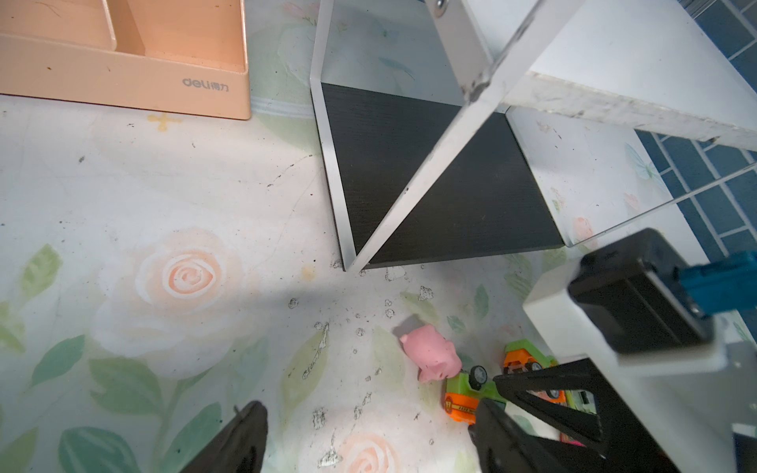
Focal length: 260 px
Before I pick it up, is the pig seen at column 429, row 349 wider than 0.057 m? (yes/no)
no
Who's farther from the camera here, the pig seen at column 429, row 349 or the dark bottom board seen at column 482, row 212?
the dark bottom board
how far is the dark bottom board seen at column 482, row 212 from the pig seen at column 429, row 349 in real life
15.9 cm
